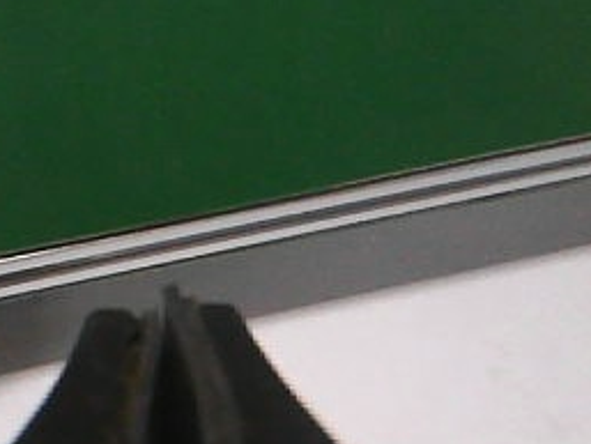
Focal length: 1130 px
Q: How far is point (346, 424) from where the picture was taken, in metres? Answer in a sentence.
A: From where the picture was taken, point (346, 424) is about 0.392 m away.
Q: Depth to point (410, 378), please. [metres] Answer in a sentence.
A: Point (410, 378) is at a depth of 0.404 m.
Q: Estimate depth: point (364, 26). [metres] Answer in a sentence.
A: Point (364, 26) lies at roughly 0.386 m from the camera.
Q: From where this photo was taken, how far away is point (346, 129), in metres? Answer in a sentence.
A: Relative to the camera, point (346, 129) sits at a depth of 0.361 m.
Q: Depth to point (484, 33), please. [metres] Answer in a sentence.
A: From the look of it, point (484, 33) is 0.393 m from the camera.
